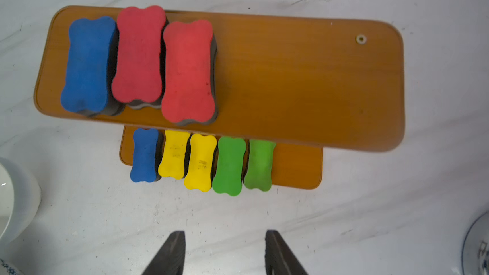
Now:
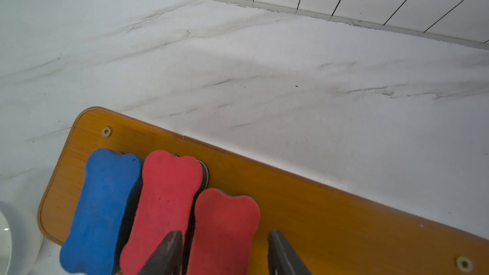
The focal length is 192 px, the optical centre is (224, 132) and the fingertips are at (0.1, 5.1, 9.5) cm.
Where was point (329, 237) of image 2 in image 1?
[270, 48]
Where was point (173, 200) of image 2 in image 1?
[146, 38]
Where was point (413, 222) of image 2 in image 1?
[326, 23]
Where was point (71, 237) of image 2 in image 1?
[68, 85]
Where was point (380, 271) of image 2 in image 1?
[308, 60]
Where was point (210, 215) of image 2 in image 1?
[175, 38]
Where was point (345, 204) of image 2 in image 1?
[278, 24]
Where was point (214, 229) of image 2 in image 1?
[180, 46]
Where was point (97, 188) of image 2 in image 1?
[82, 45]
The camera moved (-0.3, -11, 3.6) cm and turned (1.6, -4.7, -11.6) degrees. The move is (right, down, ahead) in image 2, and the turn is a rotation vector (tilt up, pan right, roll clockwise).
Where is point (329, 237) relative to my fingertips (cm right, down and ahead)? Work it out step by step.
In image 1: (270, 48)
Lens distortion: small
Without the rotation = (270, 48) rotated by (-1.6, 4.7, 11.6) degrees = (302, 65)
Disparity in y = 65 - 237 = -172 px
Pixels from centre = 65 - 132 = -67 px
Depth = (focal length * move down - pixels from centre * move ahead) / disparity = (192 * (-11) - (-67) * 3.6) / (-172) = (-2112 - (-241.2)) / (-172) = -1870.8 / (-172) = 10.9 cm
Right of the camera ~ 6.0 cm
Down from the camera ~ 5.6 cm
From the fingertips = (right, down, depth) - fingertips = (6.0, 5.6, 10.9) - (0.1, 5.1, 9.5) = (5.9, 0.5, 1.4) cm
Is that point where the fingertips would close? no
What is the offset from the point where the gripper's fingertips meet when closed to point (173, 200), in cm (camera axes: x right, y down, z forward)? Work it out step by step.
In image 1: (146, 38)
Lens distortion: small
Without the rotation = (146, 38) rotated by (-1.6, 4.7, 11.6) degrees = (184, 35)
Disparity in y = 35 - 200 = -165 px
Pixels from centre = 35 - 132 = -97 px
Depth = (focal length * move down - pixels from centre * move ahead) / disparity = (192 * (-11) - (-97) * 3.6) / (-165) = (-2112 - (-349.2)) / (-165) = -1762.8 / (-165) = 10.7 cm
Right of the camera ~ -2.8 cm
Down from the camera ~ 3.5 cm
From the fingertips = (right, down, depth) - fingertips = (-2.8, 3.5, 10.7) - (0.1, 5.1, 9.5) = (-2.9, -1.6, 1.2) cm
Is that point where the fingertips would close? no
